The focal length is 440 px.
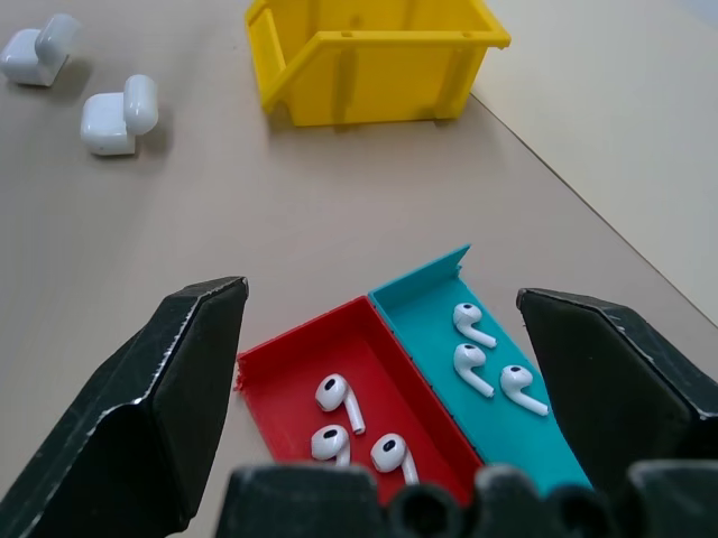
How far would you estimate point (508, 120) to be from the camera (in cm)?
36.6

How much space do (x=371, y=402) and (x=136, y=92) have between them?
0.816 ft

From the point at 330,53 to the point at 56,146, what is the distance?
7.56 inches

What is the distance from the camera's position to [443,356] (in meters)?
0.24

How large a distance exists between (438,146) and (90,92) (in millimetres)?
266

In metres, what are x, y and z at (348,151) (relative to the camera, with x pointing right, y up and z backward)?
(-0.004, 0.086, -0.324)

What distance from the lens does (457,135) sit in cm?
35.4

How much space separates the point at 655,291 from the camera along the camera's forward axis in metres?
0.28

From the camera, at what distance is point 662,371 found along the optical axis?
62mm

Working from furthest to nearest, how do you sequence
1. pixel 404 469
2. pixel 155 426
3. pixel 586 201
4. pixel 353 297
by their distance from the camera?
pixel 586 201
pixel 353 297
pixel 404 469
pixel 155 426

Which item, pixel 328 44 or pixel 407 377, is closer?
pixel 407 377

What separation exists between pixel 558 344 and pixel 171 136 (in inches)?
11.85

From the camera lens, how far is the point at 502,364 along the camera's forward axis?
0.24 meters

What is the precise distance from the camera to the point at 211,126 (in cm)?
32.1

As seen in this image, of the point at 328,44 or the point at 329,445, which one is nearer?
the point at 329,445

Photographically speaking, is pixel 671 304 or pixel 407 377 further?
pixel 671 304

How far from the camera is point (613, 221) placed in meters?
0.31

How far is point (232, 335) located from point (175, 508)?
3.5 centimetres

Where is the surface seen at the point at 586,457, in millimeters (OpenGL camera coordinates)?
(41, -33, -77)

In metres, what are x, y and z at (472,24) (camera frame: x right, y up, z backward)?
(0.090, 0.184, -0.330)

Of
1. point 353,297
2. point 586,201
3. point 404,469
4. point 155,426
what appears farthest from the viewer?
point 586,201

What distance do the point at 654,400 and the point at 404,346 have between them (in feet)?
0.47

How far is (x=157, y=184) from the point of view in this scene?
283 millimetres
